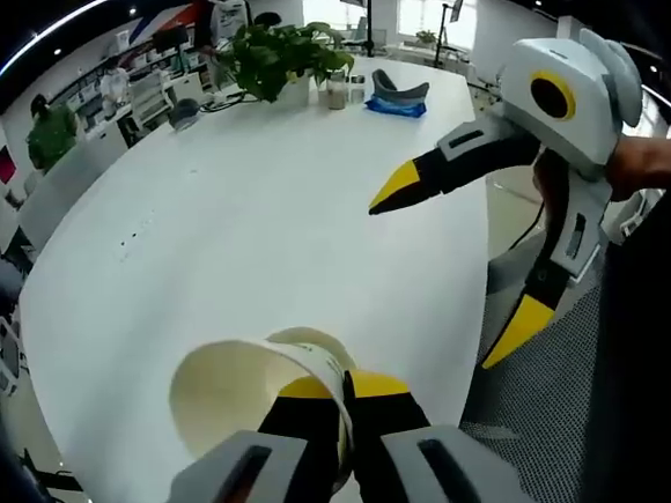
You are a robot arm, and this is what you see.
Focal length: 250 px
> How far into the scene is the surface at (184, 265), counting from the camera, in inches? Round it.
13
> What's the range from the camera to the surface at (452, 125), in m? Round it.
0.59
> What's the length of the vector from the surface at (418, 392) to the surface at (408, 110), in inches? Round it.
27
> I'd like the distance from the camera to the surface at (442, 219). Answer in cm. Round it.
36
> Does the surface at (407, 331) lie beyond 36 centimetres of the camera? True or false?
False.
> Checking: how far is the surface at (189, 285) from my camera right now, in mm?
301
